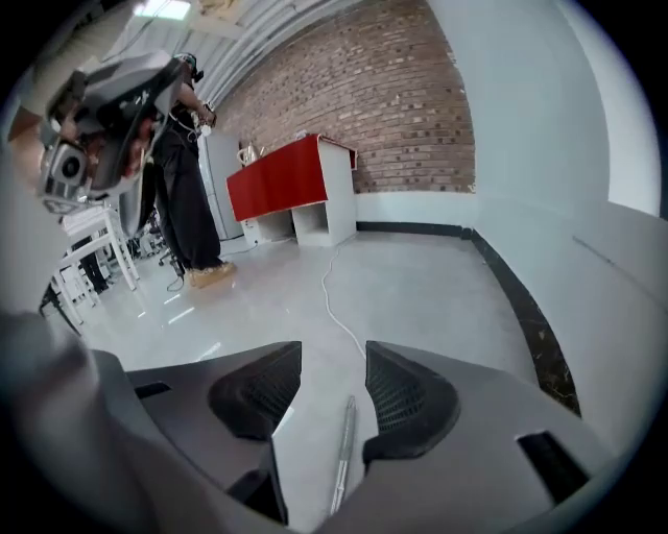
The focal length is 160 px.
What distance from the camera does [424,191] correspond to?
1060 mm

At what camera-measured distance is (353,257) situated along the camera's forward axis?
885mm

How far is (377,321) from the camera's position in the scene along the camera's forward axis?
423 millimetres

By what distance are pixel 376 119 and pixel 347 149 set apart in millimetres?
363

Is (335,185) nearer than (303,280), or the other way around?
(303,280)

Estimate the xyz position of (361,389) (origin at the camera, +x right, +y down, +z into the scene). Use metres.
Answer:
(0.058, 0.250, 0.254)

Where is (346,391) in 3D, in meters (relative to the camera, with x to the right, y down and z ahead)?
(0.027, 0.254, 0.253)

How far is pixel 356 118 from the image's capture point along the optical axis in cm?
105.8

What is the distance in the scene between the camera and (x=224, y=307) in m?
0.56

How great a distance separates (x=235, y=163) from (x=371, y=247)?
85.65 inches

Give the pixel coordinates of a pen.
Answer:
(341,447)

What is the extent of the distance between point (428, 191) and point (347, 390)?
132.5 centimetres

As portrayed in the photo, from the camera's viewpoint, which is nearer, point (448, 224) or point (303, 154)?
point (303, 154)

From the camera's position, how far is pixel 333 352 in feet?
1.14

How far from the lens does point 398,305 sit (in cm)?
47.3

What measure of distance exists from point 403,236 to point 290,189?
2.925ft

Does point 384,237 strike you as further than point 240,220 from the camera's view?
No

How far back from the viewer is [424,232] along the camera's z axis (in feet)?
3.73
